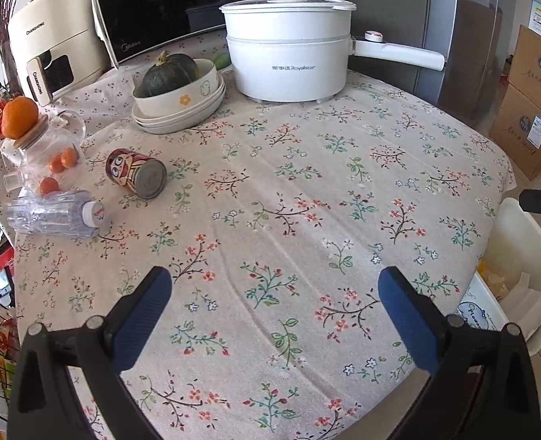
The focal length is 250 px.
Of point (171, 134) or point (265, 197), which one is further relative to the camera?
point (171, 134)

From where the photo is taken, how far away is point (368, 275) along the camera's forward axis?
20.8 cm

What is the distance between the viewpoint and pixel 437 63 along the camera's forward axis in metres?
0.324

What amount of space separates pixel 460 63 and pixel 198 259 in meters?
0.699

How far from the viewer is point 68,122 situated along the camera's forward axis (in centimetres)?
37.7

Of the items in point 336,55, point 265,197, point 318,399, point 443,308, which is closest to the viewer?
point 318,399

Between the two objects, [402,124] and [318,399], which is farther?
[402,124]

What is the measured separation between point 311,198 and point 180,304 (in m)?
0.173

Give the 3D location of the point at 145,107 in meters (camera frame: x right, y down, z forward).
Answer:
(-0.200, -0.174, 0.324)

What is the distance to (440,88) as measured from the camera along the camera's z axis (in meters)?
0.408

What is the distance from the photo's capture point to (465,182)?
255 mm

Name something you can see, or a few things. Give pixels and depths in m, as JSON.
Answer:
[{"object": "floral tablecloth", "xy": [305, 196], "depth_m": 0.267}]

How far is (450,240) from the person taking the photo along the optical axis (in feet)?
0.699

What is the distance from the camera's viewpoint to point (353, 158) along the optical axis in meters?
0.298

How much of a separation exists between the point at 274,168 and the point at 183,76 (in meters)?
0.213

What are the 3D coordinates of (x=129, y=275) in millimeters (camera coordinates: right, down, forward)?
(-149, 62, 227)

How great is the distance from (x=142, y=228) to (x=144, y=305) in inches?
8.24

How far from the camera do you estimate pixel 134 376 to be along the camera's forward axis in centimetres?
16.4
